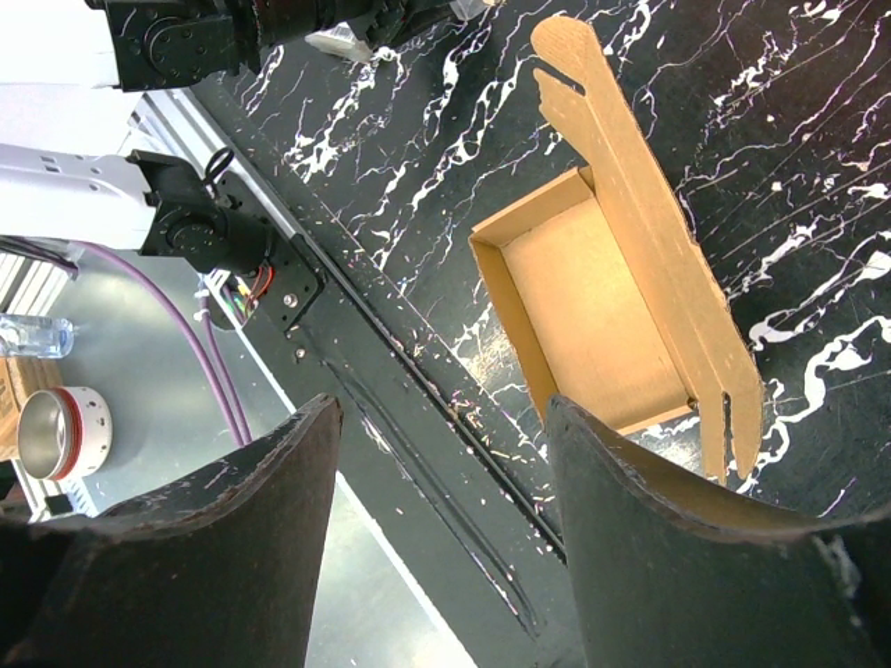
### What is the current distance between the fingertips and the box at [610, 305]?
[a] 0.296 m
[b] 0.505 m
a

